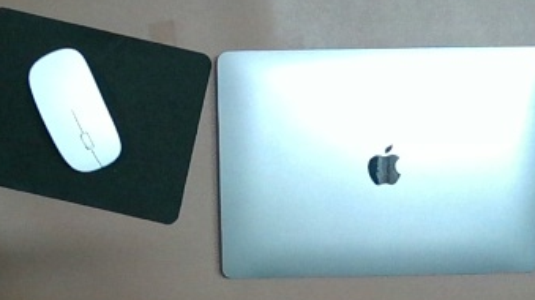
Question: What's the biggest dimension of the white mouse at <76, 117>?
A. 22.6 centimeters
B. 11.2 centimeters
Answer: B. 11.2 centimeters

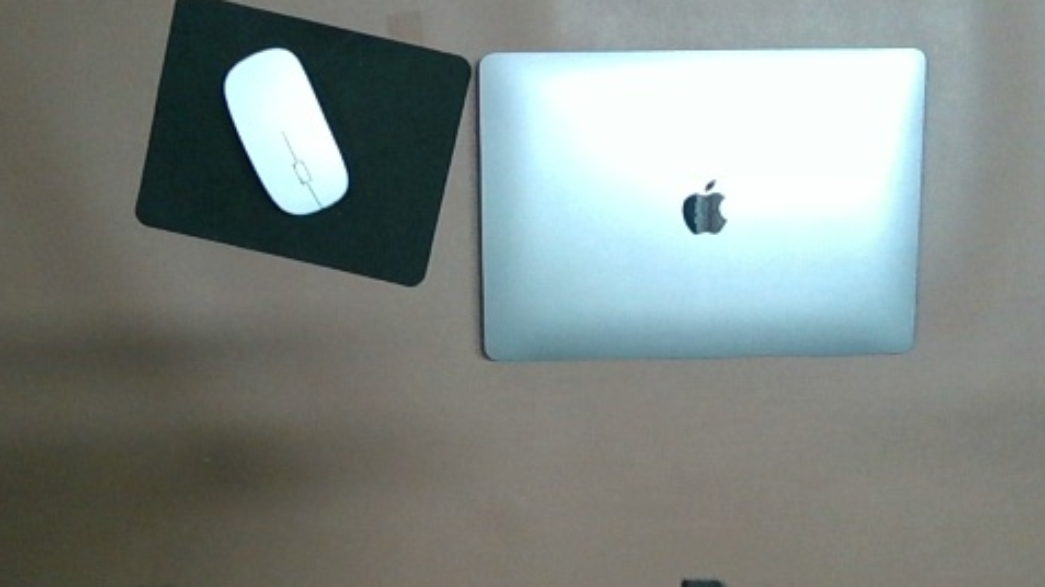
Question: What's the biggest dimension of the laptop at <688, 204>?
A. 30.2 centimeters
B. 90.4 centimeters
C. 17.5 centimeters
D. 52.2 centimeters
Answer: A. 30.2 centimeters

